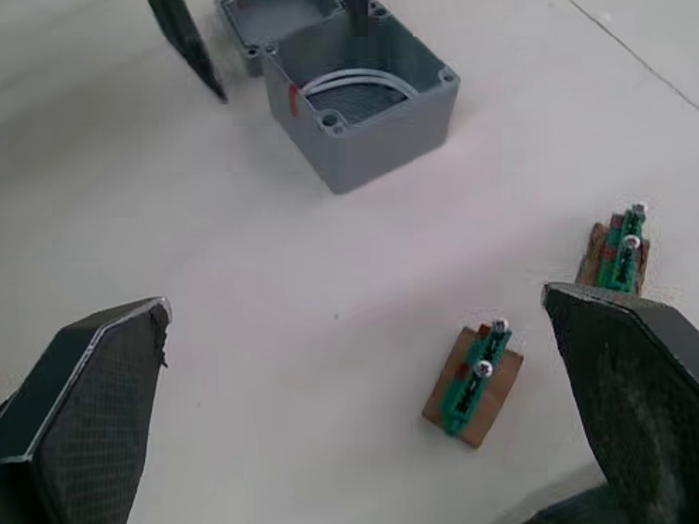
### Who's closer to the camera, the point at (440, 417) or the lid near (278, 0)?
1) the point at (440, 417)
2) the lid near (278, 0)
1

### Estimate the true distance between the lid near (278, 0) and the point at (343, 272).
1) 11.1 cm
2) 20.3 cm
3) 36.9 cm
2

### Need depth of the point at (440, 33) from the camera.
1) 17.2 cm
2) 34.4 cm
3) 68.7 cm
2

